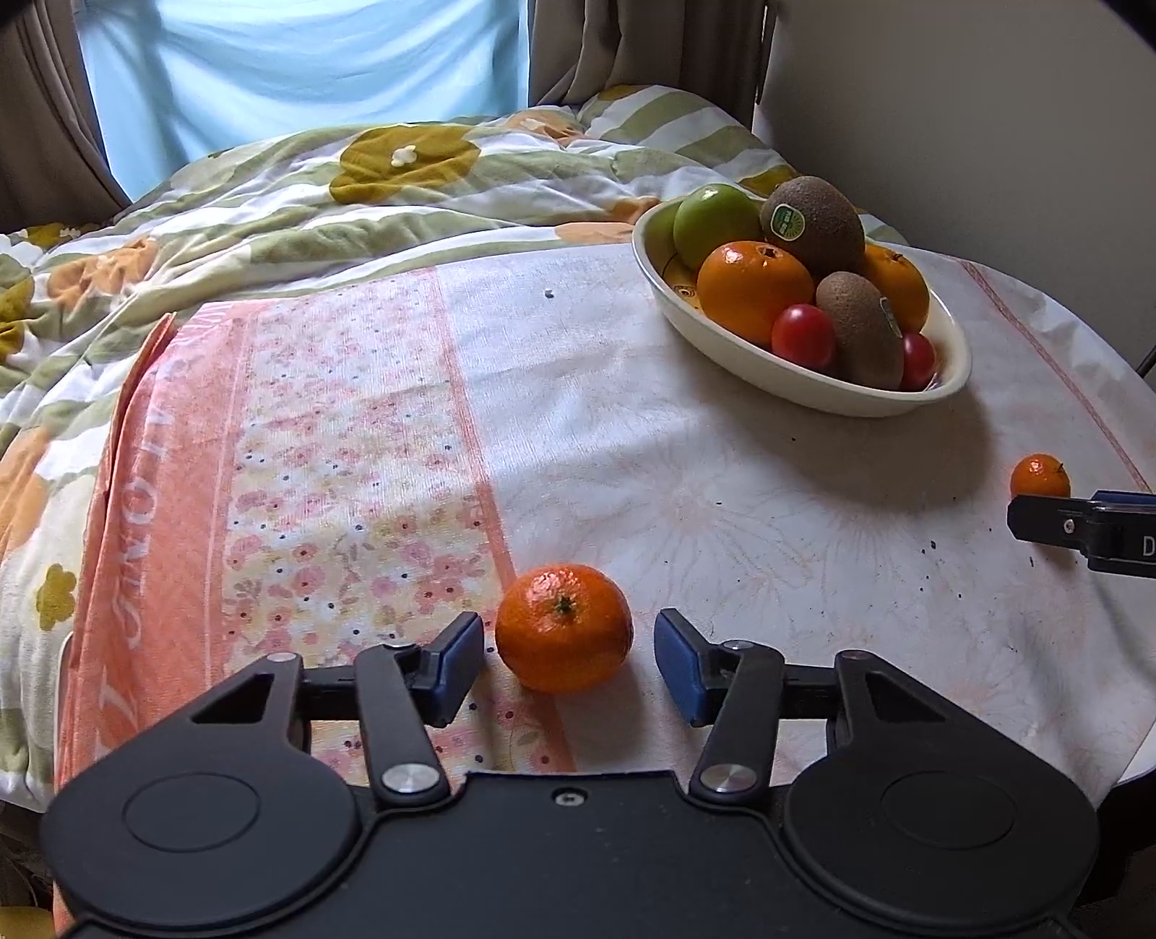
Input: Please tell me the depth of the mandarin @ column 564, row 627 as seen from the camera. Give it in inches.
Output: The depth of the mandarin @ column 564, row 627 is 5.6 in.
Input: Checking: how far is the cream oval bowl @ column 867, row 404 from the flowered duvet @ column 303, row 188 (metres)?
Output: Measured in 3D, the distance from the cream oval bowl @ column 867, row 404 to the flowered duvet @ column 303, row 188 is 0.928 m.
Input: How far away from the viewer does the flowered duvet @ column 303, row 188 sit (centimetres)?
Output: Relative to the camera, the flowered duvet @ column 303, row 188 sits at a depth of 72.8 cm.
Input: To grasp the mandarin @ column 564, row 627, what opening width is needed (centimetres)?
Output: The real width of the mandarin @ column 564, row 627 is roughly 3.9 cm.
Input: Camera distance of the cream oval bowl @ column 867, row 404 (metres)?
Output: Along the camera's viewing axis, the cream oval bowl @ column 867, row 404 is 0.203 m out.
